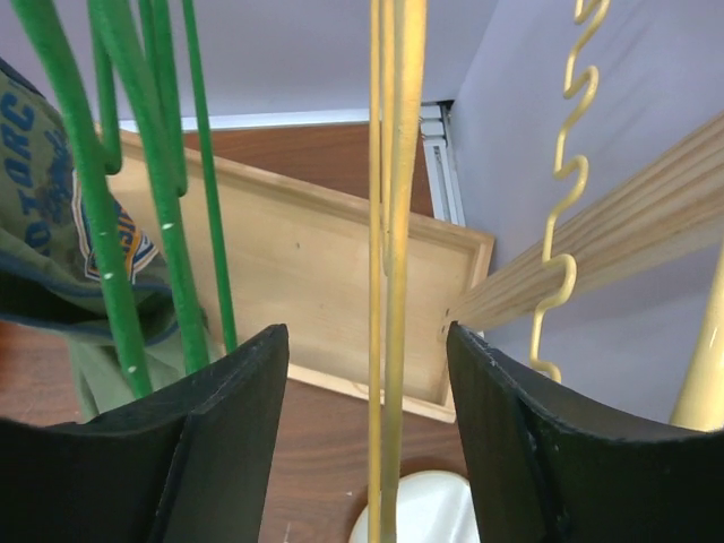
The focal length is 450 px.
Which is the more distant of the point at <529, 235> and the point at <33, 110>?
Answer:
point at <529, 235>
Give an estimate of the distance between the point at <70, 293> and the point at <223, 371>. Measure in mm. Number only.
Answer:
295
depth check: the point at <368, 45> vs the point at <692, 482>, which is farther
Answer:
point at <368, 45>
